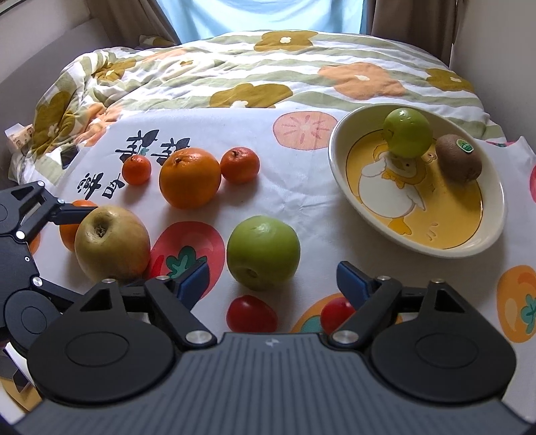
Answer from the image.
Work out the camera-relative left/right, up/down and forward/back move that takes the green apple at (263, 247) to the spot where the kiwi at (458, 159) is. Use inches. right 7.8, up 2.9 and forward 1.6
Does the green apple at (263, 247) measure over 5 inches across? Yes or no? no
